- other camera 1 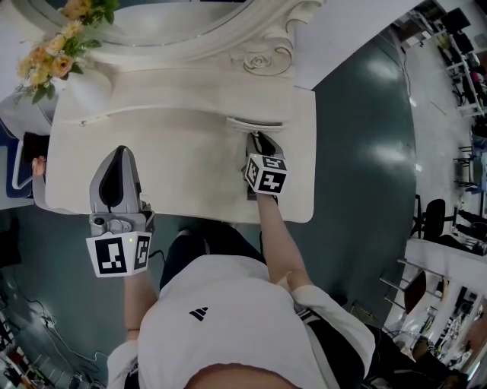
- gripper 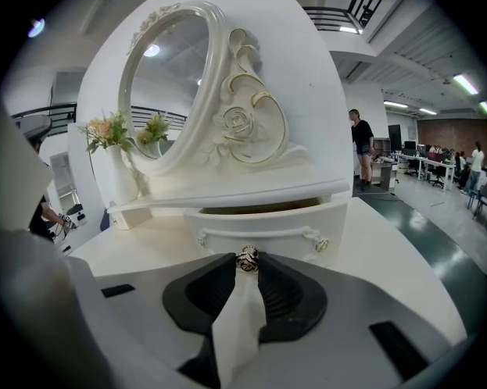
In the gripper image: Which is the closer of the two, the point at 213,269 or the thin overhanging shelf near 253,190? point at 213,269
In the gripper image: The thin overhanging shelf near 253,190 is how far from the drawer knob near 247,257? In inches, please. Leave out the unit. 2.5
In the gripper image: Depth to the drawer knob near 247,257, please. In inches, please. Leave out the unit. 3.9
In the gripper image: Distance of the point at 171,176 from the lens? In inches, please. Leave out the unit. 11.7
